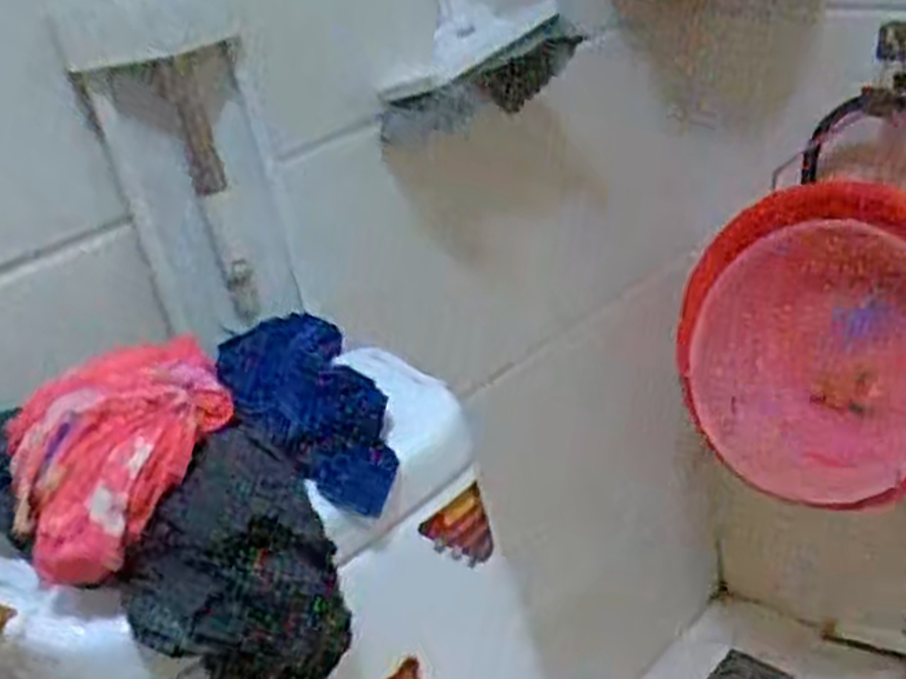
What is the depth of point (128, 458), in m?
0.576
